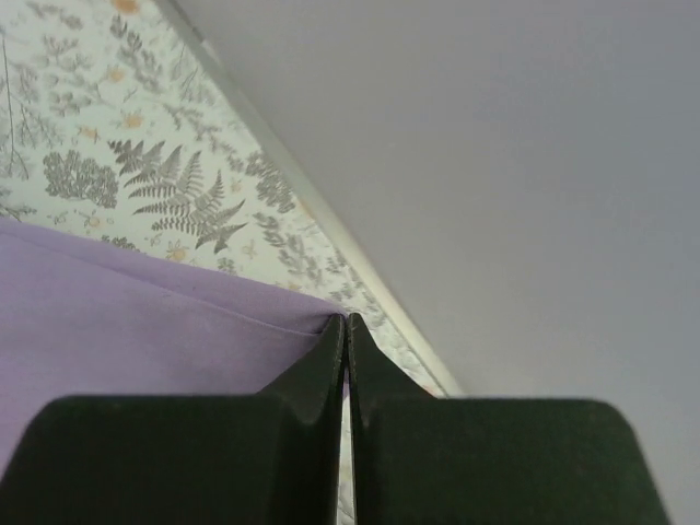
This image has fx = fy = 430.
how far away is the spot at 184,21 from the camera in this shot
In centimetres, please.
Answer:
Around 52.6 centimetres.
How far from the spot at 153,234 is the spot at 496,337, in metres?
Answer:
roughly 0.356 metres
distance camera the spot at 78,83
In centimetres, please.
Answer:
That's 43.8 centimetres.
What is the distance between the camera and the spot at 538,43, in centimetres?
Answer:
It's roughly 27.3 centimetres from the lens.
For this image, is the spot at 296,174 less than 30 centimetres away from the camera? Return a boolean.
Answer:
False
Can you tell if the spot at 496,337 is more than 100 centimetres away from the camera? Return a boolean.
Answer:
False
